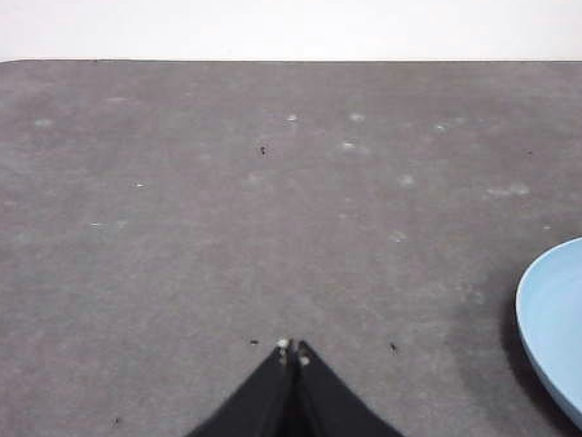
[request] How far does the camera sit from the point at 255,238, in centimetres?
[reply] 39.6 centimetres
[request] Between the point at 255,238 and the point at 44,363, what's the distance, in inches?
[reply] 6.1 inches
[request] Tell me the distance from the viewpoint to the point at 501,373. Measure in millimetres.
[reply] 291 millimetres
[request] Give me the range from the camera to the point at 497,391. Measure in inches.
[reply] 11.1 inches
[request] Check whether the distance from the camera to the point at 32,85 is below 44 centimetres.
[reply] no
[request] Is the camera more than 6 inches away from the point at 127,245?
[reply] yes
